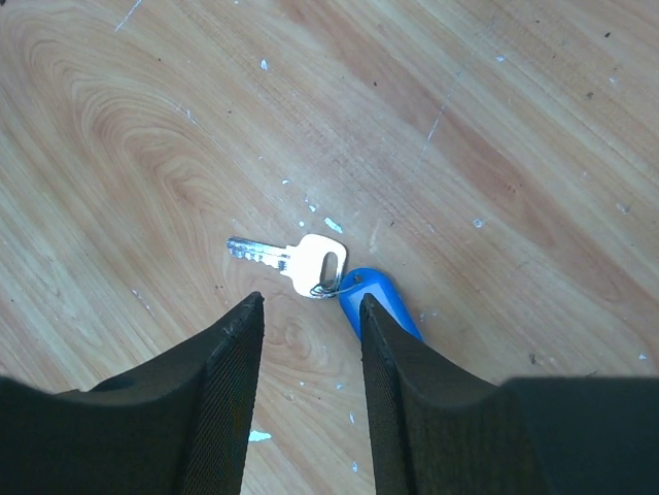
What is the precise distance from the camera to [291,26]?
0.563 ft

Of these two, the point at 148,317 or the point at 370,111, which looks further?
the point at 148,317

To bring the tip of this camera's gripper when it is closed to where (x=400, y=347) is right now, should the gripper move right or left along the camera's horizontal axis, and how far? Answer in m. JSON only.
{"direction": "right", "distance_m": 0.021}

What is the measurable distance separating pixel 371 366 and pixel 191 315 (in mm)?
119

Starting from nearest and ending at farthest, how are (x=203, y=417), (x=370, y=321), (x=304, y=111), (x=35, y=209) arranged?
(x=203, y=417), (x=370, y=321), (x=304, y=111), (x=35, y=209)

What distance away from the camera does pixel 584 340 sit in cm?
15.1

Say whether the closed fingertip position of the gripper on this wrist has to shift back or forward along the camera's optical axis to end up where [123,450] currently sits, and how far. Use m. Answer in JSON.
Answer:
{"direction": "back", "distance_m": 0.097}

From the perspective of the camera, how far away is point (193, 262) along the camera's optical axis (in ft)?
0.647

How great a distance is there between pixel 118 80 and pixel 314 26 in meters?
0.096

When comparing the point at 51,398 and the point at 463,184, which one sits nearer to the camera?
the point at 51,398

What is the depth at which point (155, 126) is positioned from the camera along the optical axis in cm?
19.6

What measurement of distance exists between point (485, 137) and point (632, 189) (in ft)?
0.162

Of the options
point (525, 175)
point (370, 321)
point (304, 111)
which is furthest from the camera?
point (304, 111)

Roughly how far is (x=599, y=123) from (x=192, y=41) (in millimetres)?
159

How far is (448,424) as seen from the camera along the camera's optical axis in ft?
0.148

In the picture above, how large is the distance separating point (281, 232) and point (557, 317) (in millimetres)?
107

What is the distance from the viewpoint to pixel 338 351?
18.0 cm

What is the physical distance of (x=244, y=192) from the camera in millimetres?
185

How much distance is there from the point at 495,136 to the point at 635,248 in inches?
2.29

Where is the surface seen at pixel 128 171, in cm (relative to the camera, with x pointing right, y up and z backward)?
(-9.3, 3.5, -20.3)

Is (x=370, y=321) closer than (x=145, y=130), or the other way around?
(x=370, y=321)

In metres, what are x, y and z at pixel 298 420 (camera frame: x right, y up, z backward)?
(-0.013, -0.074, -0.189)

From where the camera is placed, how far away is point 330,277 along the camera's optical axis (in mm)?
178

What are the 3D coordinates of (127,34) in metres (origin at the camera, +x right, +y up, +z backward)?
(-0.090, 0.095, -0.196)

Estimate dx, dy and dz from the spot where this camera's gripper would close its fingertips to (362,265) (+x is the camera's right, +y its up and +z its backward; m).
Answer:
(0.019, 0.012, -0.024)

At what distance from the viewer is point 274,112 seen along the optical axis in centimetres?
17.8

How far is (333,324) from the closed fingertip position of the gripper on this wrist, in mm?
34
